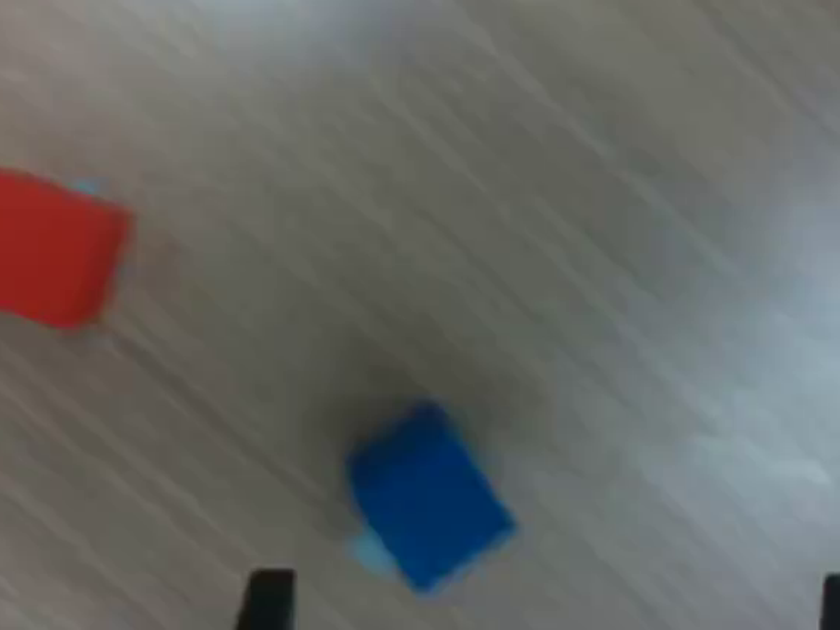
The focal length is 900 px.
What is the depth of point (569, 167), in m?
0.205
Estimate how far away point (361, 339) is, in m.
0.205
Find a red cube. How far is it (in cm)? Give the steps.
Position in the image: (36, 248)
Endpoints: (15, 312), (56, 186)
Apparent size = sqrt((56 - 15)^2 + (312 - 186)^2) = 133 px
Physical size ≈ 2.5 cm
Depth = focal length * physical size / apparent size = 900 * 2.5 / 133 = 16.9 cm
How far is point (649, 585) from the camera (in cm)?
21.5
